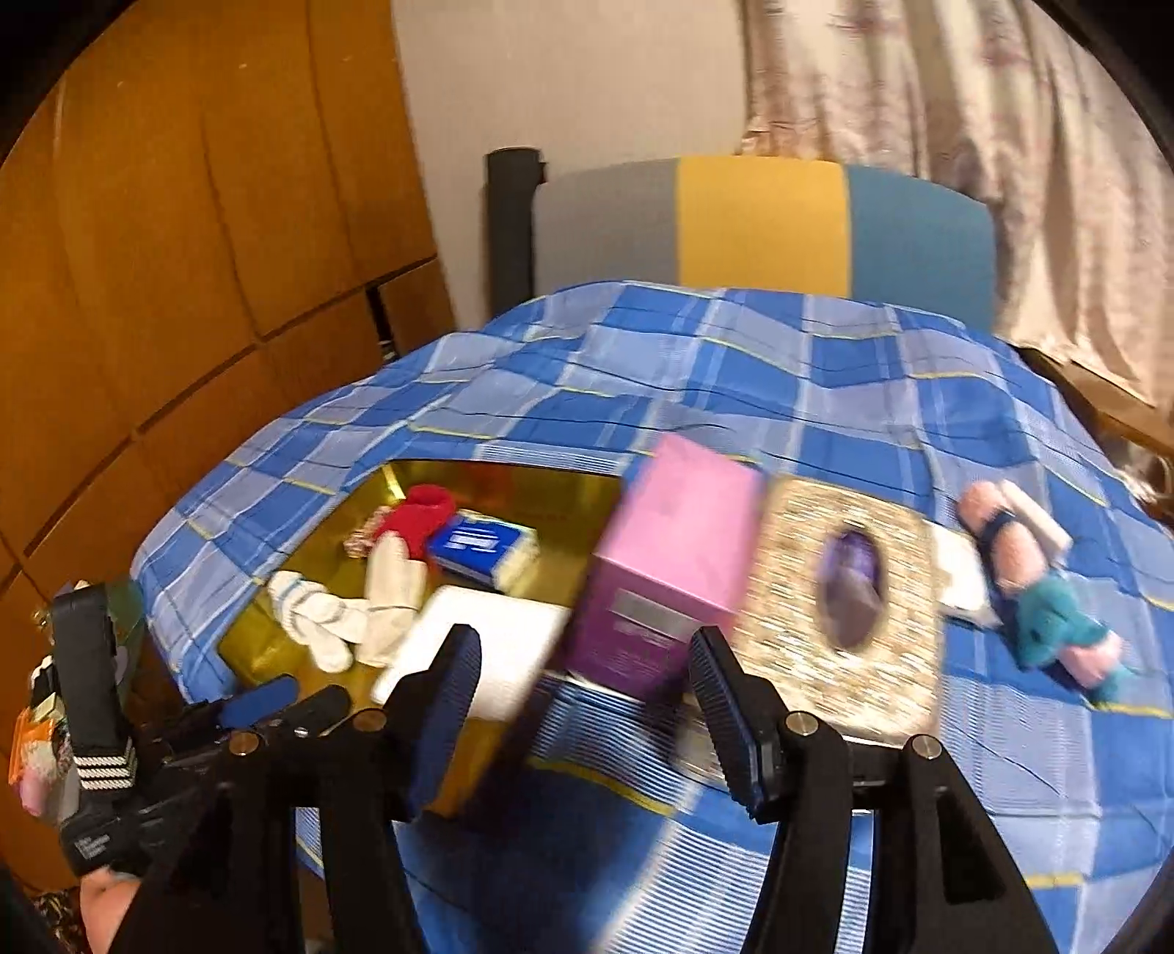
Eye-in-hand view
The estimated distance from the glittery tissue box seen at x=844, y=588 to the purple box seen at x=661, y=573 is 3.7 in.
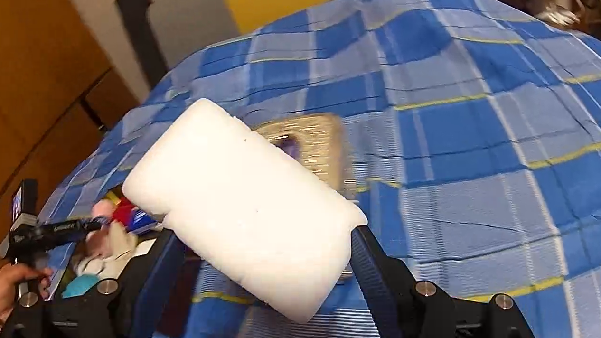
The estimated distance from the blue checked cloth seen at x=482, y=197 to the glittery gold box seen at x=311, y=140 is 8.2 in.
